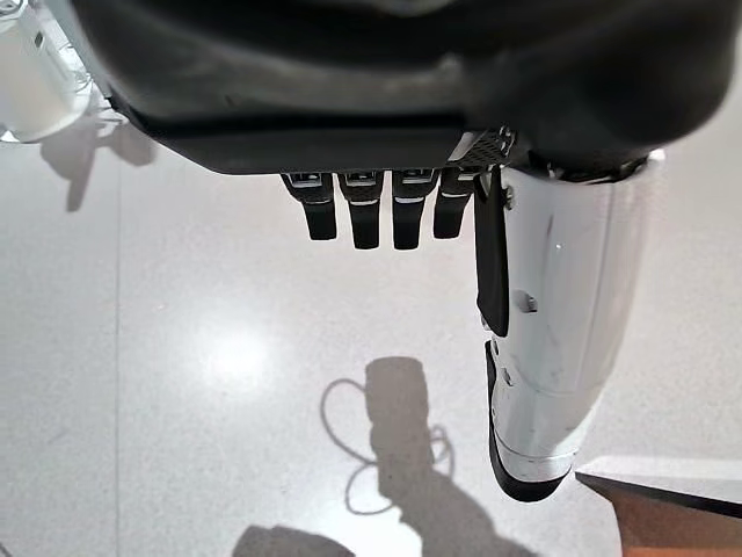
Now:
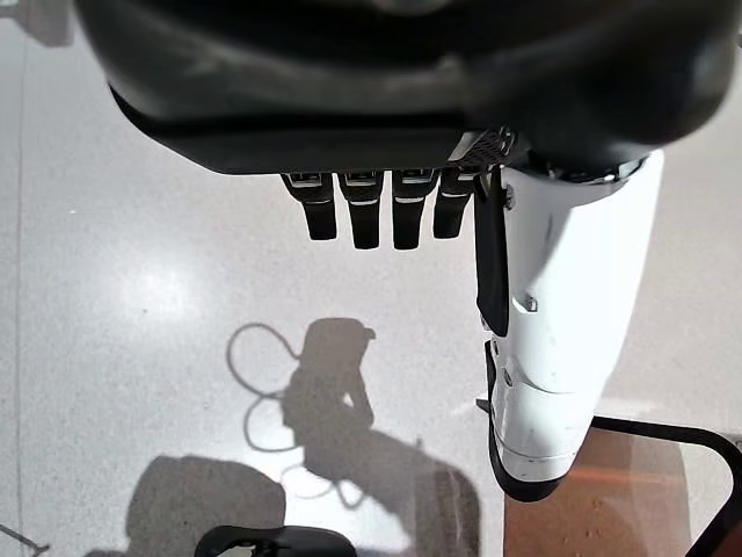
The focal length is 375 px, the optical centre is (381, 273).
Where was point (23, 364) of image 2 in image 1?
[122, 455]
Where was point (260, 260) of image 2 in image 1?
[325, 333]
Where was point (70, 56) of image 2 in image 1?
[154, 172]
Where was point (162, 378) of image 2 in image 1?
[242, 462]
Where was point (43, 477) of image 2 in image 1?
out of view
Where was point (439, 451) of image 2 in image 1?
[537, 534]
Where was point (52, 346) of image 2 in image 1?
[146, 435]
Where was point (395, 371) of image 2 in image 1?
[474, 441]
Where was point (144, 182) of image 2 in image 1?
[219, 272]
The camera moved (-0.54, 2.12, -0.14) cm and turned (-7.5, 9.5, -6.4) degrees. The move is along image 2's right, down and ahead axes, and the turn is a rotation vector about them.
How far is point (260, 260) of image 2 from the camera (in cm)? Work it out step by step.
Same point in image 1: (325, 333)
Lens distortion: small
With the camera's turn undone = (325, 333) rotated by (7.5, -9.5, 6.4) degrees = (256, 274)
Shift in y = 274 − 260 = 14 px
Pixels from centre = 274 − 273 = 1 px
Depth = (focal length × move down − pixels from centre × move ahead) / shift = (375 × 2.12 − 1 × (-0.14)) / 14 = (795 − (-0.14)) / 14 = 795.14 / 14 = 56.8 cm
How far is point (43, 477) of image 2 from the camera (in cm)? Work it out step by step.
Same point in image 1: out of view, so can't triangulate
Estimated depth ≈ 41.3 cm
